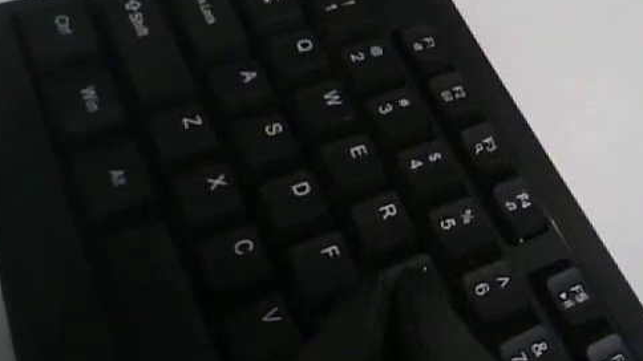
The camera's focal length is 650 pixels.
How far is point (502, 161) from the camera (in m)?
0.189
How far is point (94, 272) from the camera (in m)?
0.155
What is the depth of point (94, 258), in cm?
15.6
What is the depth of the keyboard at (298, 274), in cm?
16.6
